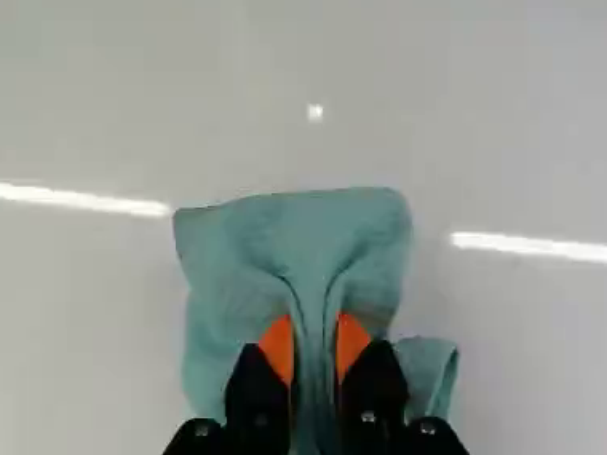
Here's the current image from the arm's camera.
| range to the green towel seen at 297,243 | 15 cm. |
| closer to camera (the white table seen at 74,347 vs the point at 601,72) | The white table seen at 74,347. |
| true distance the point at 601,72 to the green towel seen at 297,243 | 37 cm. |
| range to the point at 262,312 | 15 cm. |
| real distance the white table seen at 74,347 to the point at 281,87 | 27 cm. |
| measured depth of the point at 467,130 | 33 cm. |
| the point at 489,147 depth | 33 cm. |
